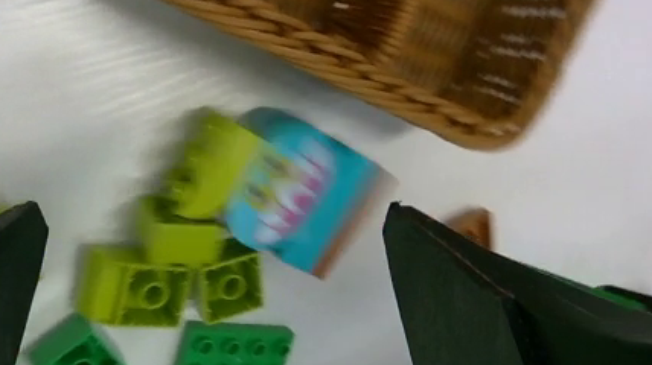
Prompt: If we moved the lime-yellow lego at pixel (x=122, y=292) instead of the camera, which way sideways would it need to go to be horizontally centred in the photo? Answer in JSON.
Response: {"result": "right"}

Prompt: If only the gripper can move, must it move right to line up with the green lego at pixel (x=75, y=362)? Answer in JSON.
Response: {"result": false}

